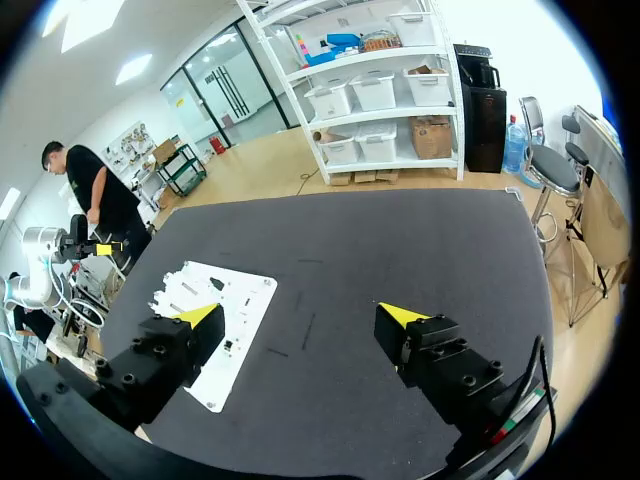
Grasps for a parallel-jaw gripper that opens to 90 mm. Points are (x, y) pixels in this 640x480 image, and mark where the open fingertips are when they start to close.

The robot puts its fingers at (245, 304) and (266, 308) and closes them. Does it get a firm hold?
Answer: Yes

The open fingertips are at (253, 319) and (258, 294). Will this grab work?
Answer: No

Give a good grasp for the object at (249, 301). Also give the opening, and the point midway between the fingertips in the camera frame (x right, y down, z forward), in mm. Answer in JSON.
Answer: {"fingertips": [[251, 329], [263, 284]], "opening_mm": 81, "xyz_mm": [-82, 118, 324]}

